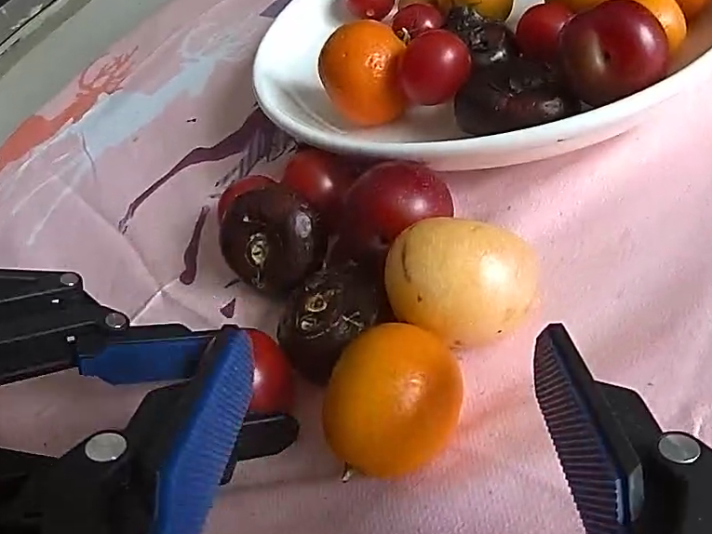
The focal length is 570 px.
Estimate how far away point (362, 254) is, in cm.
18.4
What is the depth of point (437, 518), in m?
0.129
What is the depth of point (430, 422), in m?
0.131
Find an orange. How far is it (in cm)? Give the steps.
Location: (394, 393)
Endpoints: (329, 378), (456, 423)
Apparent size = √((456 − 329)² + (423 − 378)²) = 135 px
Physical size ≈ 3.4 cm
Distance = focal length × physical size ÷ apparent size = 570 × 3.4 ÷ 135 = 14.4 cm
